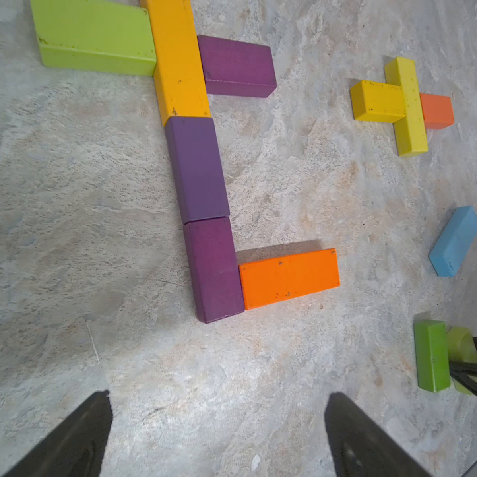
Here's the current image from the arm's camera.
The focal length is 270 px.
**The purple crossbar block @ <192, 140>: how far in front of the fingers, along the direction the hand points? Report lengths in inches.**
4.3in

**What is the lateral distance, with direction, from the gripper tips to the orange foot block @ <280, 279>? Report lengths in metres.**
0.040m to the right

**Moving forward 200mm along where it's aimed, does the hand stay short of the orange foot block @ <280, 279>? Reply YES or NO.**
NO

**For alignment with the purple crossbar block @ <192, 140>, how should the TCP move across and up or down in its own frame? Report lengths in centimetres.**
1.7cm to the left, then 7.1cm up

